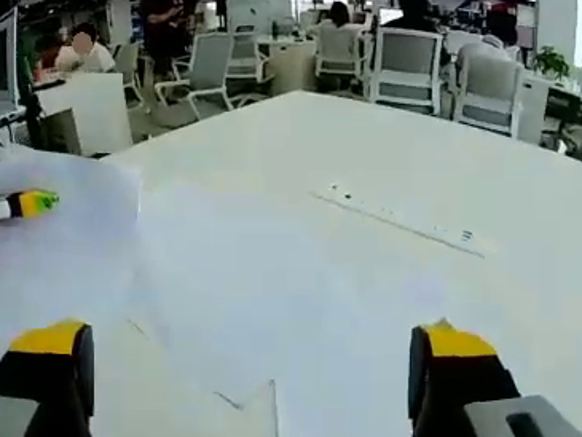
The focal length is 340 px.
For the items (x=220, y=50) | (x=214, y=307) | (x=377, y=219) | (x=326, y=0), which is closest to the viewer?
(x=214, y=307)

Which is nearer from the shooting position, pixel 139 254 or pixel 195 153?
pixel 139 254

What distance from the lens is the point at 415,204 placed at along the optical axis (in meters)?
0.508

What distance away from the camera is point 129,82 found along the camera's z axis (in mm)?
2297

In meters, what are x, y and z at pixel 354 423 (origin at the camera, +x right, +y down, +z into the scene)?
(0.055, 0.165, 0.231)

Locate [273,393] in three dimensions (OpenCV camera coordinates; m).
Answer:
(-0.011, 0.148, 0.256)

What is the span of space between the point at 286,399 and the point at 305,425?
1.15 inches

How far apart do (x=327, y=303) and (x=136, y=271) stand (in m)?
0.226

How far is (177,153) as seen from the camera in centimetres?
67.4

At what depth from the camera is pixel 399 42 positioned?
1888mm

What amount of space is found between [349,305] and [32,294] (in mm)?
373

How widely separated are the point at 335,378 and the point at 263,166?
436mm

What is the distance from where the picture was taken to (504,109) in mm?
1932

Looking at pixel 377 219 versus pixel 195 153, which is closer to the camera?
pixel 377 219

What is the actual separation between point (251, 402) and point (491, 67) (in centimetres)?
239.4

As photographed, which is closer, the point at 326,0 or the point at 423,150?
the point at 423,150

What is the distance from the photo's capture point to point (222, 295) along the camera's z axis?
0.350 meters

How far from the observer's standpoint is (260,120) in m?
0.867

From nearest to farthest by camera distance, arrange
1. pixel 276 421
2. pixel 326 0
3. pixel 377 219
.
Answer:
pixel 276 421, pixel 377 219, pixel 326 0

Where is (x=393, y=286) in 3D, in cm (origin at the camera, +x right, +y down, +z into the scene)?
(11.6, 7.8, 36.4)

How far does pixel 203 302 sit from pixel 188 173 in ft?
1.060

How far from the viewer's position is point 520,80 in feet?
5.829

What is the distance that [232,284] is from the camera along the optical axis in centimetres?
36.6
